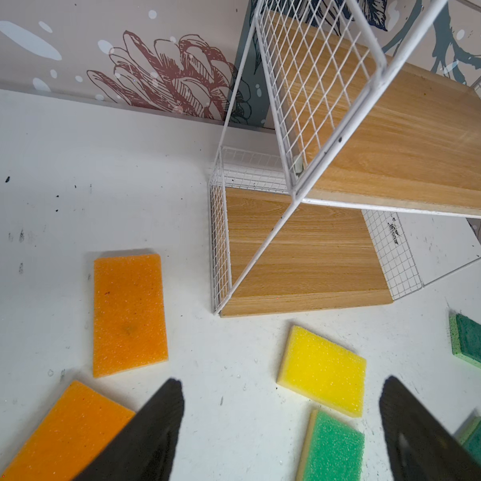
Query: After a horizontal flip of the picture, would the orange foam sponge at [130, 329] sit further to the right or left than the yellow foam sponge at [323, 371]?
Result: Right.
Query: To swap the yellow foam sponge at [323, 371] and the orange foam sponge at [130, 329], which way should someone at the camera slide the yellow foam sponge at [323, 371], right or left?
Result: Left.
